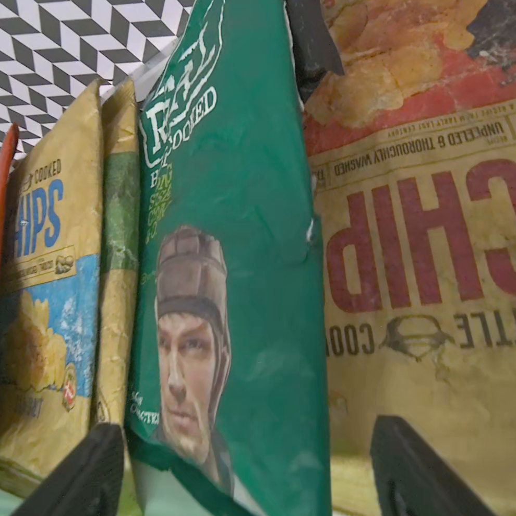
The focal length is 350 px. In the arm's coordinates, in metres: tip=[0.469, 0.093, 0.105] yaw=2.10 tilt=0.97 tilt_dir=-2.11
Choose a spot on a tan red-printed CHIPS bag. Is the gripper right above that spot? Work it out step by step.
Tan red-printed CHIPS bag: at (485, 230)
Spot straight below the gripper: (286, 415)
Gap right in the picture ≈ 0.070 m
Gap up in the picture ≈ 0.063 m
Picture right, in the arm's axes = (cos(yaw), sin(yaw)) = (cos(2.10), sin(2.10)) = (-0.505, 0.863)
Picture up, in the arm's axes = (-sin(yaw), cos(yaw)) = (-0.863, -0.505)
Move = gap right × picture right + gap up × picture up = 0.070 × (-0.505, 0.863) + 0.063 × (-0.863, -0.505) = (-0.090, 0.029) m
Goal = tip + move = (0.469, 0.093) + (-0.090, 0.029) = (0.379, 0.122) m
Length of the move = √((-0.090)² + 0.029²) = 0.095 m
Lined up (within 0.02 m)? 0.095 ≥ 0.02, so no
